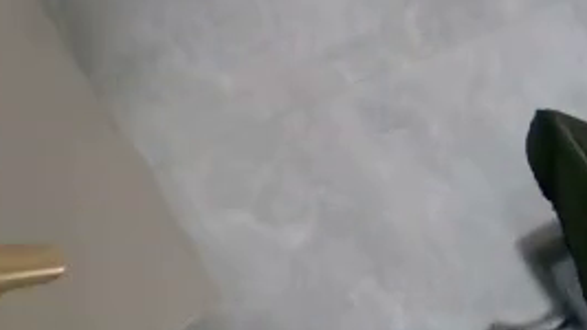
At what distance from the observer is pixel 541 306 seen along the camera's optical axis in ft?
2.47

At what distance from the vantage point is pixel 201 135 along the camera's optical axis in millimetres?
765

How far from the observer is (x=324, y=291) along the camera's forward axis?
28.92 inches

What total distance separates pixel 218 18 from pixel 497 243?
0.37 meters

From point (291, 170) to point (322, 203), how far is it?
0.152ft

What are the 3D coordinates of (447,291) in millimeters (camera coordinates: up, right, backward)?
(-125, 149, -736)

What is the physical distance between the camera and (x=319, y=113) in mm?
756

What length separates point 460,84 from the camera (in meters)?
0.75

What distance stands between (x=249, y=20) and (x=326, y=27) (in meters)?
0.08

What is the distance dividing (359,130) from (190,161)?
180 mm

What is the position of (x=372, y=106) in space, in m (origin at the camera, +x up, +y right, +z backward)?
(0.060, 0.079, -0.753)

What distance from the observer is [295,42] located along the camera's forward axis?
30.36 inches

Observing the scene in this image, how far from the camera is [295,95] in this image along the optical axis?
2.501ft

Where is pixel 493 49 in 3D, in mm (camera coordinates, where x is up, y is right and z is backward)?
(117, 199, -750)

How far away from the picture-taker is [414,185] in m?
0.74

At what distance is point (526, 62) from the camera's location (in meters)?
0.75
